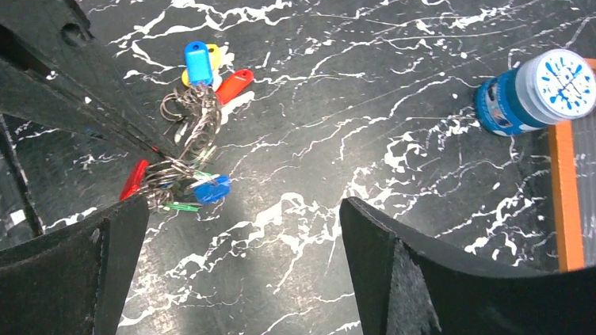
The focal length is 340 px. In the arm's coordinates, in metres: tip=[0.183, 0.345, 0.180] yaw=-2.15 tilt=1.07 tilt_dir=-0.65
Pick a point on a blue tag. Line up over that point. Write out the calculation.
Blue tag: at (200, 74)
Where the gripper would land: (226, 216)
Error right in the image ≈ -0.024 m
Error up in the image ≈ 0.119 m
Image right, in the arm's axes = (cos(yaw), sin(yaw)) = (cos(-2.15), sin(-2.15)) = (-0.547, -0.837)
Image up, in the arm's axes = (-sin(yaw), cos(yaw)) = (0.837, -0.547)
Move = error right * image right + error up * image up = -0.024 * (-0.547, -0.837) + 0.119 * (0.837, -0.547) = (0.113, -0.045) m
Goal = tip + move = (0.183, 0.345) + (0.113, -0.045) = (0.296, 0.300) m
Length of the move = sqrt(0.113^2 + (-0.045)^2) = 0.122 m
Lined up already (within 0.02 m)? 0.122 >= 0.02, so no
